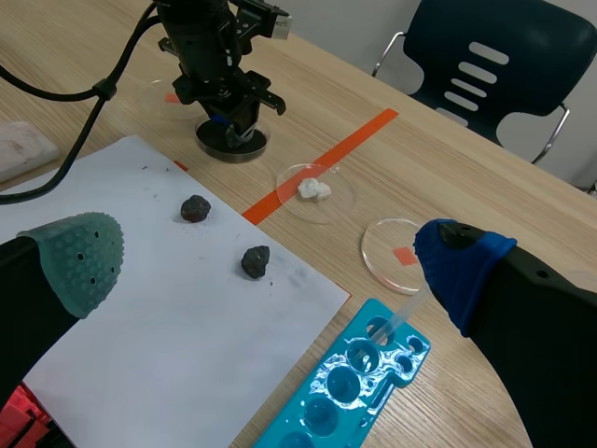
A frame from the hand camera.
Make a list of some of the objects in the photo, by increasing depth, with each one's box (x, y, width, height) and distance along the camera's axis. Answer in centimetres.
- blue plastic tray: [255, 299, 175, 149], 20.5 cm
- white paper sheet: [0, 137, 348, 311], 29.6 cm
- dark rock: [241, 245, 29, 34], 31.6 cm
- dark rock: [180, 195, 31, 27], 34.2 cm
- white block: [0, 121, 60, 61], 35.7 cm
- red plastic object: [394, 246, 24, 20], 37.7 cm
- clear petri dish: [361, 217, 64, 78], 37.7 cm
- white rock: [298, 178, 21, 21], 39.6 cm
- white rock: [316, 182, 15, 20], 40.0 cm
- clear petri dish: [276, 163, 80, 61], 40.2 cm
- clear petri dish: [194, 114, 77, 49], 42.5 cm
- clear petri dish: [136, 79, 69, 41], 46.5 cm
- dark blue chair: [372, 0, 225, 163], 101.9 cm

